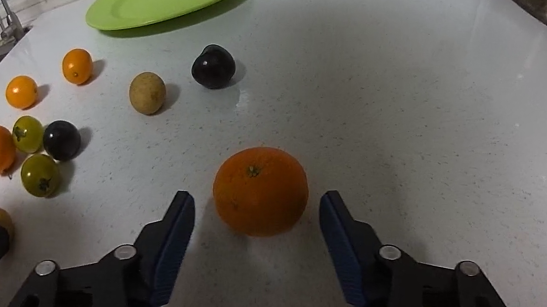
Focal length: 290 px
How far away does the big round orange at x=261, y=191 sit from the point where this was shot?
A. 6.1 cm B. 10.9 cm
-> B
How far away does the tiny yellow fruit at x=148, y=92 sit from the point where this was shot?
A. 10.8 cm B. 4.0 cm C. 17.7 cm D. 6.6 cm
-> C
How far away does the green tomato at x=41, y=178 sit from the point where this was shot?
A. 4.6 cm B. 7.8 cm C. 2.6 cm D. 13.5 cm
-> D
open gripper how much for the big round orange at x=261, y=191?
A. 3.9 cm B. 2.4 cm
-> A
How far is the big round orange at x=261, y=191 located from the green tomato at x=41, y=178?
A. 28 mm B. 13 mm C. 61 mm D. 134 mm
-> D
